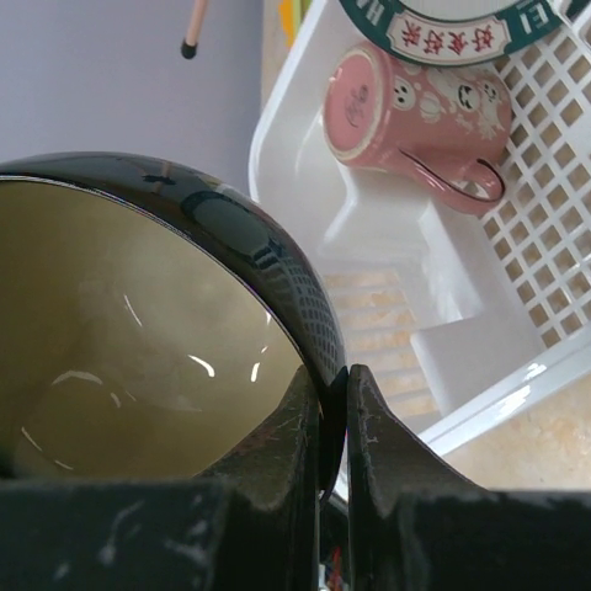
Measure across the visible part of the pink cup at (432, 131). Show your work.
Real span: about 13.6 cm
Opposite edges: (324, 108), (503, 146)
Apparent span = sqrt((503 - 324)^2 + (146 - 108)^2) = 183 px
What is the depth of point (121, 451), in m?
0.172
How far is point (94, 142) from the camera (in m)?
0.739
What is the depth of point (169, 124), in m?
0.791
